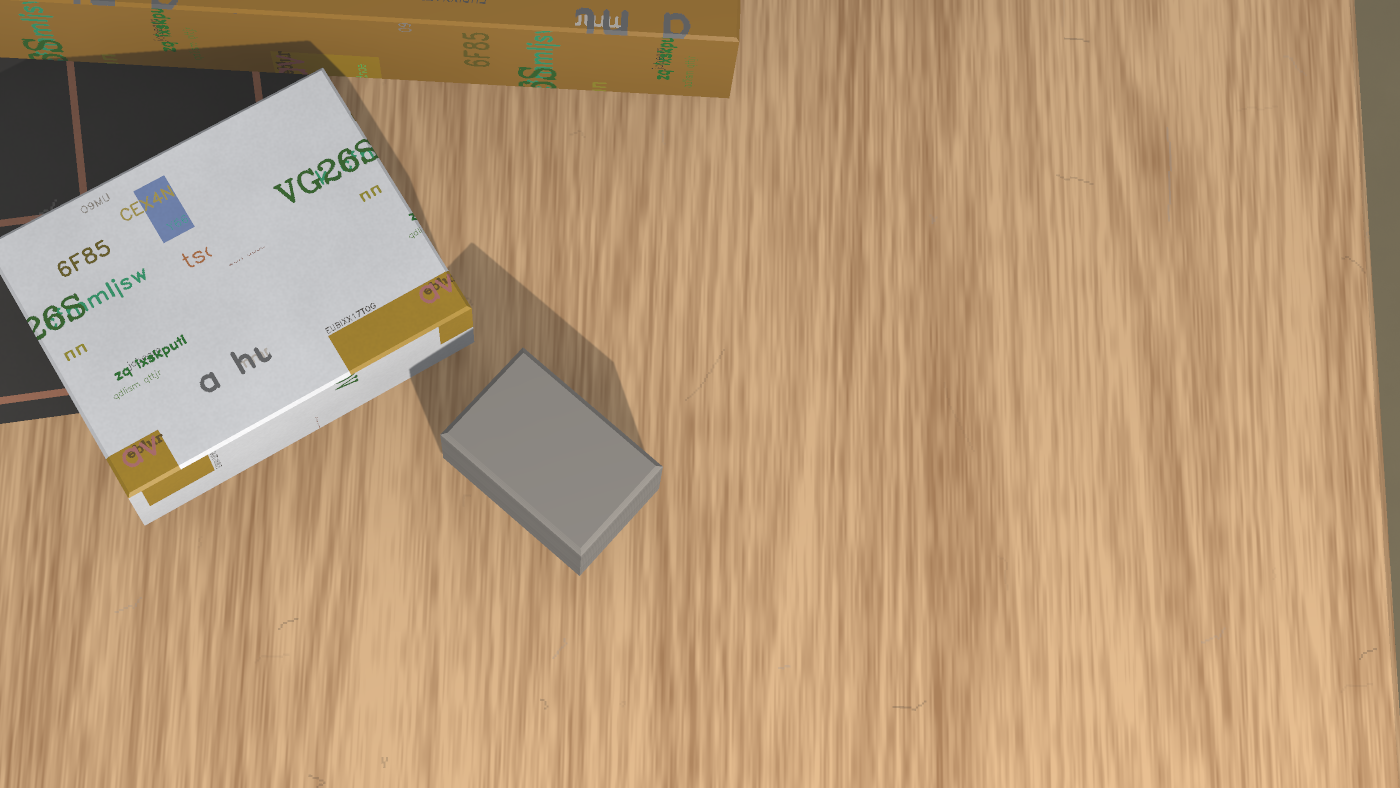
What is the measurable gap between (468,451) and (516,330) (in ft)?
0.14

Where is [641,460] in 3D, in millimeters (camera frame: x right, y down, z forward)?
(-13, 15, 591)

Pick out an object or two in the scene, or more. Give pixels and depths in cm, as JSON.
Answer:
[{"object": "block", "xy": [551, 461], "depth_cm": 59.0}]

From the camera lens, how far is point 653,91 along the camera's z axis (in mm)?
639

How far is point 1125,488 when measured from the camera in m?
0.62

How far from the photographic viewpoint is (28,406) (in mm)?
608

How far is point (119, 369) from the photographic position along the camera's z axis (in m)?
0.58

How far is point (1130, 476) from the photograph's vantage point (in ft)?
2.04

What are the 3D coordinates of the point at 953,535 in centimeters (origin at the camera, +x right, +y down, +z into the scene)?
(6.0, 3.4, 61.3)

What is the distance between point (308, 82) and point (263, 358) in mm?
68

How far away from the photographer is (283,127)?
60.4 centimetres

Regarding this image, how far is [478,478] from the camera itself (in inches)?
23.59

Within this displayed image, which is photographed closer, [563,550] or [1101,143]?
[563,550]

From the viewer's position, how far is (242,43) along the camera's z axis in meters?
0.62

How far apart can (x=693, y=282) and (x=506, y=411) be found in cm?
6.4

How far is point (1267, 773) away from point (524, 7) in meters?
0.25

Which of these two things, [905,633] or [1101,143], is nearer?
[905,633]
